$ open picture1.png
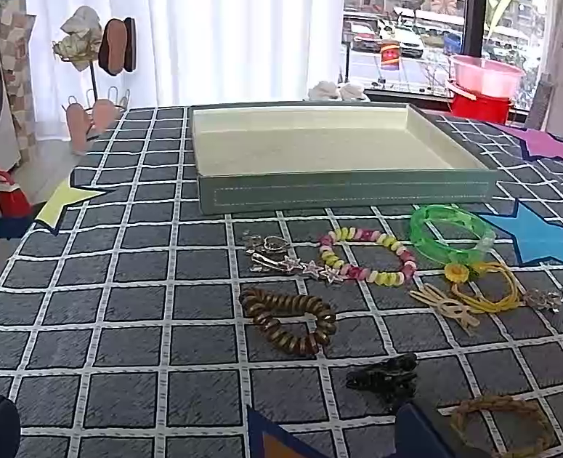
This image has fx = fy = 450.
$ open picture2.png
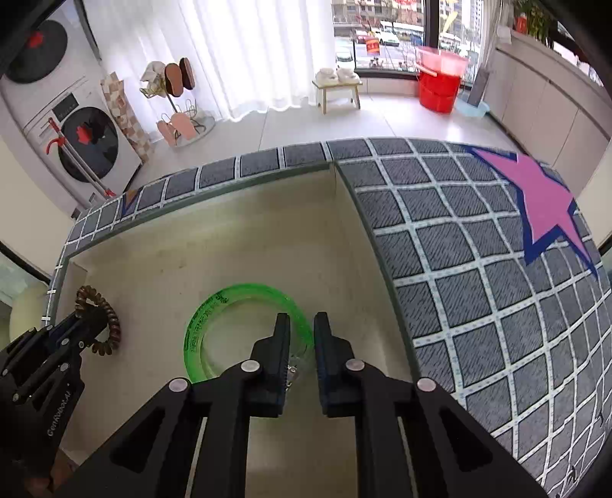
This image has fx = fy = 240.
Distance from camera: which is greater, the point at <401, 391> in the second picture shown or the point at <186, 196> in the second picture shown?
I'd go with the point at <186, 196> in the second picture shown.
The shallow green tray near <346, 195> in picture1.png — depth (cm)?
About 38cm.
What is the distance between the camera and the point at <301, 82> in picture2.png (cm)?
Somewhere near 121cm.
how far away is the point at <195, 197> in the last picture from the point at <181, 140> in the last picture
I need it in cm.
My estimate is 159cm.
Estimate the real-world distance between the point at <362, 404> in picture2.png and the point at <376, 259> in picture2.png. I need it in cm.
The distance is about 7cm.
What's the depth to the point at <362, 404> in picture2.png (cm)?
Its depth is about 6cm.
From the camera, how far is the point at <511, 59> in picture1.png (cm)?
209cm.
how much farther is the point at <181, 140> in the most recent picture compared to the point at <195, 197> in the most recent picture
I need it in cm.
It's 117cm deeper.
